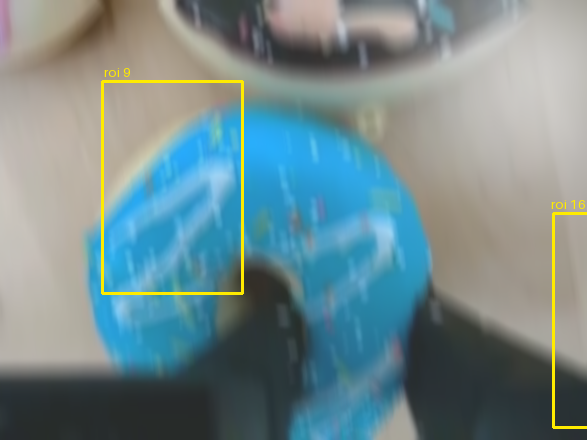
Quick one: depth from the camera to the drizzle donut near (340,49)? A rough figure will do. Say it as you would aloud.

seventy-four millimetres

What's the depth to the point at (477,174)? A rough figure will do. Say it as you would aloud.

one hundred one millimetres

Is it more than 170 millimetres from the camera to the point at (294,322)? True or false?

false

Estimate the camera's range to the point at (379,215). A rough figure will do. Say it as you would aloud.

seventy-seven millimetres

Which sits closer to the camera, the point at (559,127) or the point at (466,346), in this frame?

the point at (466,346)

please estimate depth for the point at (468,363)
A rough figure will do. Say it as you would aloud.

sixty-one millimetres

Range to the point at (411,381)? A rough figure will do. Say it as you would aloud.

eighty-six millimetres

